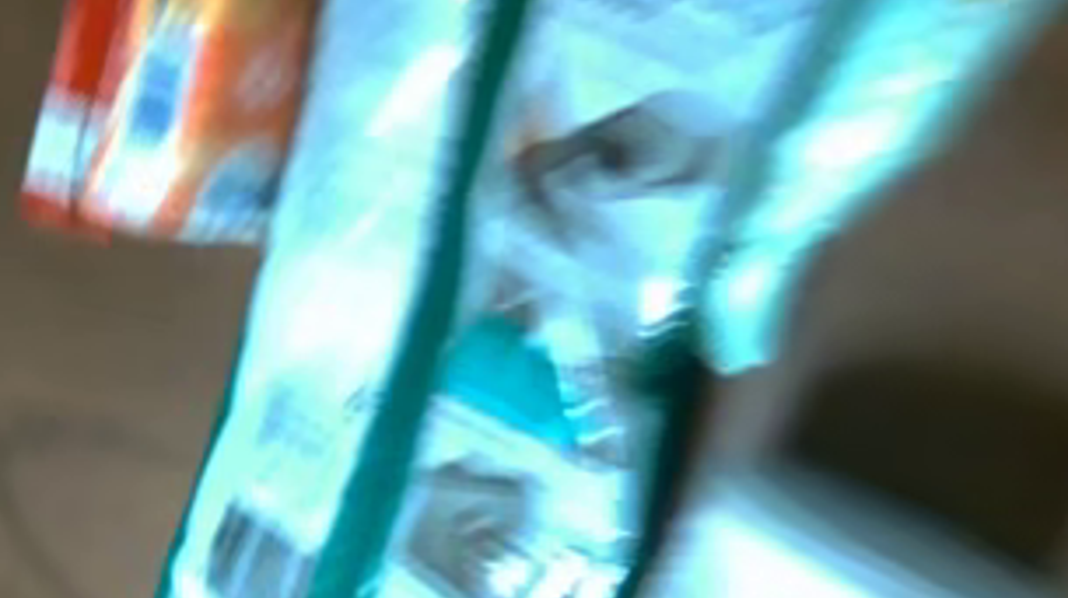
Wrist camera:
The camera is 0.279 metres above the table.
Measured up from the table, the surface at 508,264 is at 0.037 metres.
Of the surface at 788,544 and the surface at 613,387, the surface at 788,544 is higher.
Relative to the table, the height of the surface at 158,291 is 0.000 metres.
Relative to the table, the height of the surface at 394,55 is 0.028 metres.
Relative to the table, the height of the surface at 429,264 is 0.026 metres.
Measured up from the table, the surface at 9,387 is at 0.000 metres.
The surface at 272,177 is 0.018 metres above the table.
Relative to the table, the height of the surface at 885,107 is 0.026 metres.
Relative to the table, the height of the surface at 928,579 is 0.065 metres.
